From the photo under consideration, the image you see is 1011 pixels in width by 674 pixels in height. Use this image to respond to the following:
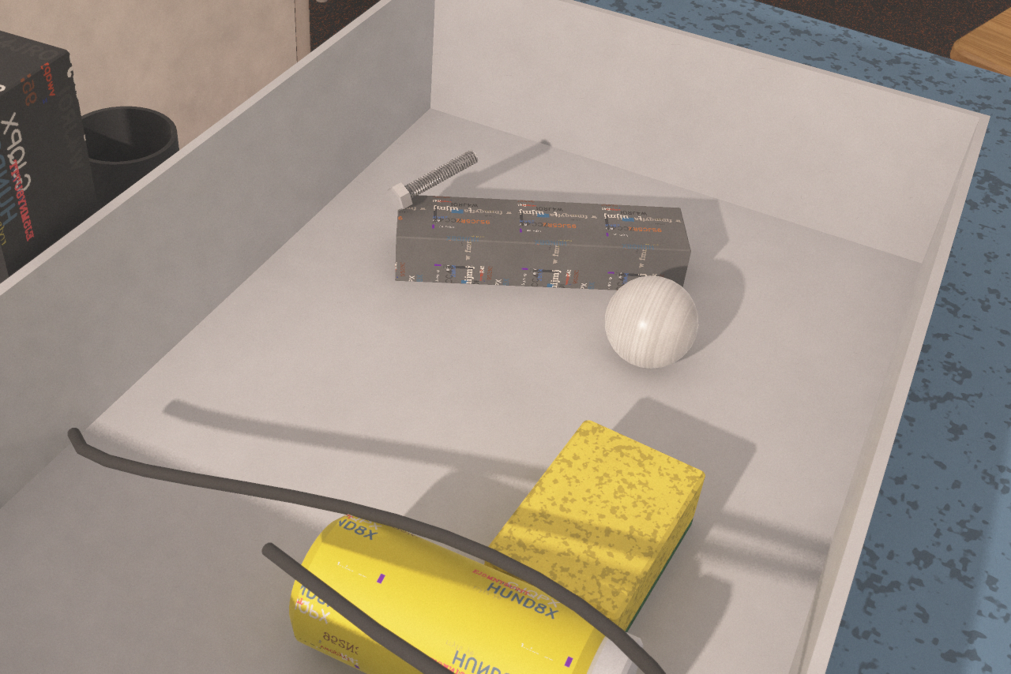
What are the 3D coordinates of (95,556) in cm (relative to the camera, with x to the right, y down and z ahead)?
(-20.2, 10.8, 57.8)

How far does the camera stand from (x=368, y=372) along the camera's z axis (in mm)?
693

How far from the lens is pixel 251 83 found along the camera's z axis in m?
1.416

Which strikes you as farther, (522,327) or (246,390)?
(522,327)

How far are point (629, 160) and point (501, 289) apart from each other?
0.179 m

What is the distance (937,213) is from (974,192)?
13.0 centimetres

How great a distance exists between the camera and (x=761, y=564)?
0.608 metres

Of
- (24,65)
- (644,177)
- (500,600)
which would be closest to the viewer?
(500,600)

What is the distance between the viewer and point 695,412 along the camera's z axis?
2.262 feet

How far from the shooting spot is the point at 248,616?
0.559 metres

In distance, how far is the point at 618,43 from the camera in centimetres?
82.2

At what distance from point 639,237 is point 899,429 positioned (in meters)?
0.199

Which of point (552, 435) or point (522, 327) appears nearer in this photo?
point (552, 435)

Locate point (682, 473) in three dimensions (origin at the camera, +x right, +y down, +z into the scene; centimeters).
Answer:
(9.0, 6.9, 59.6)

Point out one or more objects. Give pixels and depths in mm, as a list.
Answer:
- box [538,243]: 743 mm
- ball [651,322]: 678 mm

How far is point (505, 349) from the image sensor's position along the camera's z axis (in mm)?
718

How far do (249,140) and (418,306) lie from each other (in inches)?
5.70

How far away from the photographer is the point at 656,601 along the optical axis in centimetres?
58.5
